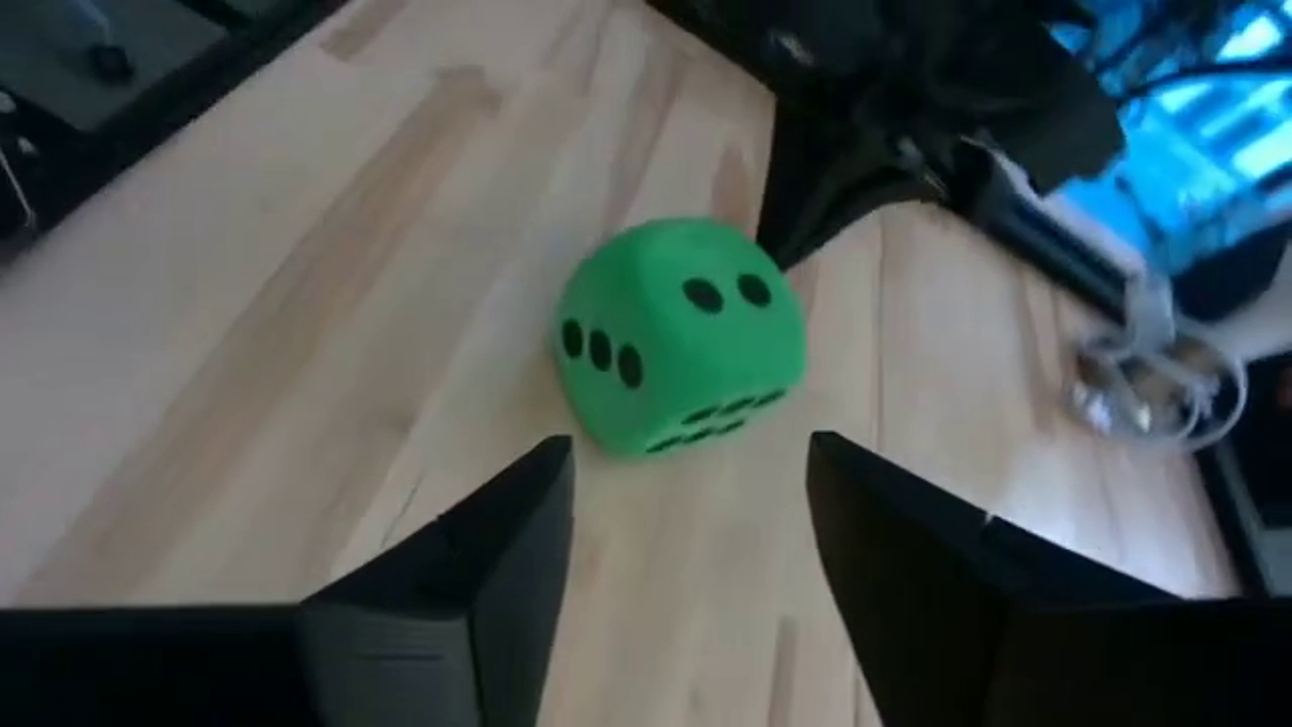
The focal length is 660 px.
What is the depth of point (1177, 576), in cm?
46.0
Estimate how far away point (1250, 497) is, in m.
0.556
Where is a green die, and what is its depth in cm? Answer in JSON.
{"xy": [679, 316], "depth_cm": 23.8}
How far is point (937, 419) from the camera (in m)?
0.419
